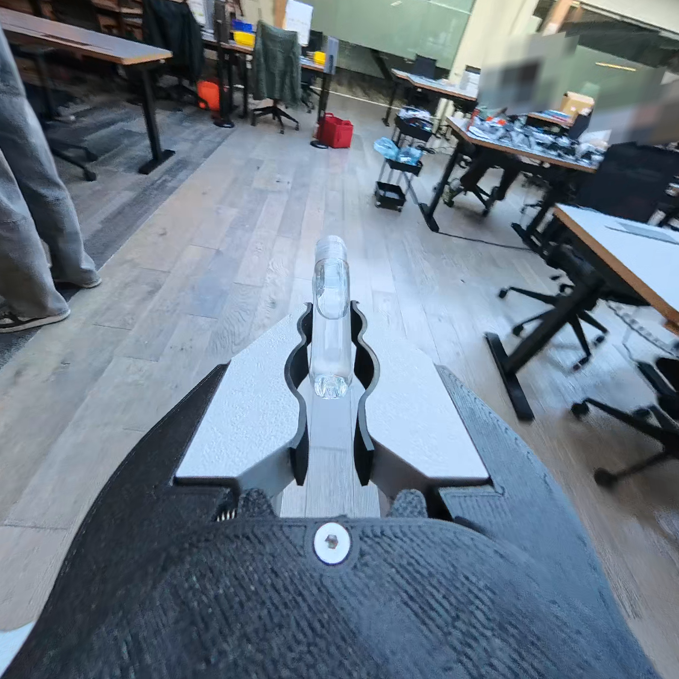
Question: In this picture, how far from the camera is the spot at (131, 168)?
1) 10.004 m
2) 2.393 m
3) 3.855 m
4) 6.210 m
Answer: 2) 2.393 m

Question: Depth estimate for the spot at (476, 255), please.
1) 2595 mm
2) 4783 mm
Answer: 1) 2595 mm

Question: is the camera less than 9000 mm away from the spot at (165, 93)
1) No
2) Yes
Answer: 2) Yes

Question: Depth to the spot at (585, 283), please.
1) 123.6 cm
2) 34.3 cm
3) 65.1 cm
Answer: 1) 123.6 cm

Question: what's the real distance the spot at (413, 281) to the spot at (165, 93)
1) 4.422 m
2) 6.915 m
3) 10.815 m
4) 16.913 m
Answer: 1) 4.422 m

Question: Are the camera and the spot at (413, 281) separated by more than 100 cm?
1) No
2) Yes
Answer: 2) Yes

